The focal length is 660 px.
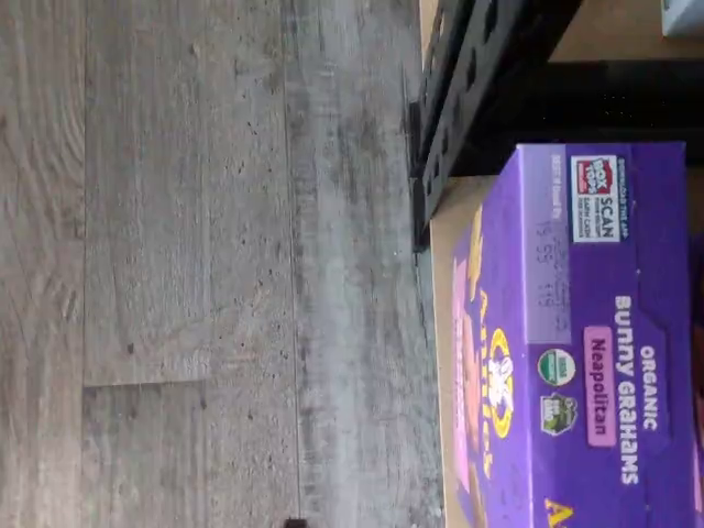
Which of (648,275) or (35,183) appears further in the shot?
(35,183)

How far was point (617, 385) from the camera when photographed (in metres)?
0.178

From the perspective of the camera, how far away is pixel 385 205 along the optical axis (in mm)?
469

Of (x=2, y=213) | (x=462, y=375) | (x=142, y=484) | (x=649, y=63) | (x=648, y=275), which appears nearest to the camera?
(x=648, y=275)

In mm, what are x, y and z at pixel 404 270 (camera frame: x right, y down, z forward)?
(30, -4, 462)

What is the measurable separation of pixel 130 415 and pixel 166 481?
0.050 metres

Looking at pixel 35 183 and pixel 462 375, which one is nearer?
pixel 462 375

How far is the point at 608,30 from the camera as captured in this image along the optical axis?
0.407 metres

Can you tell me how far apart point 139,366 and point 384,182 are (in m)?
0.211

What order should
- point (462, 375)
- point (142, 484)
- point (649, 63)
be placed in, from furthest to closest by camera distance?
point (142, 484) → point (649, 63) → point (462, 375)

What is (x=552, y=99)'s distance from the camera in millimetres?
336

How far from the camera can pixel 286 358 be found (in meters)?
0.450

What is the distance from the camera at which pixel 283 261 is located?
46.1 centimetres

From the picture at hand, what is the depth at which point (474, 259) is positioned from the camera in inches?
10.69

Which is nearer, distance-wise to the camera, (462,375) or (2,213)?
(462,375)

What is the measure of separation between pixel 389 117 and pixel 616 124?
17.9 cm

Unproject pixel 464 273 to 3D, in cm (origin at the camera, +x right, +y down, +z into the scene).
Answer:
(4.8, -0.1, 30.7)

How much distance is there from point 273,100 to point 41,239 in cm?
18.8

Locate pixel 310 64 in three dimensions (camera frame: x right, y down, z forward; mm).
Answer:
(-37, -153, 483)

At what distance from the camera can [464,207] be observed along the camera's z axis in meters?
0.389

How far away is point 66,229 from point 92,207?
0.92 inches

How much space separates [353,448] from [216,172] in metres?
0.214

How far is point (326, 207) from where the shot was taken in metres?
0.467
